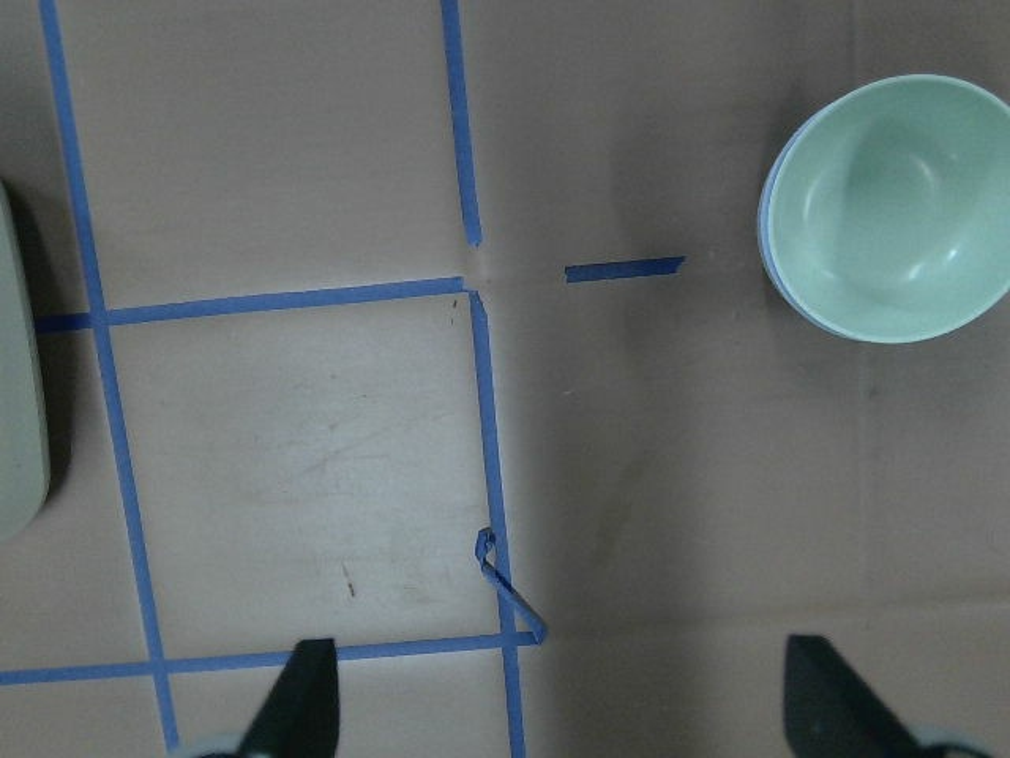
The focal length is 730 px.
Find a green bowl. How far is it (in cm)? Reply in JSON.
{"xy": [892, 206], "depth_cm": 43.3}
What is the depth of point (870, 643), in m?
0.49
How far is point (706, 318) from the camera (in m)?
0.46
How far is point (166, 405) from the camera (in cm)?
47.0
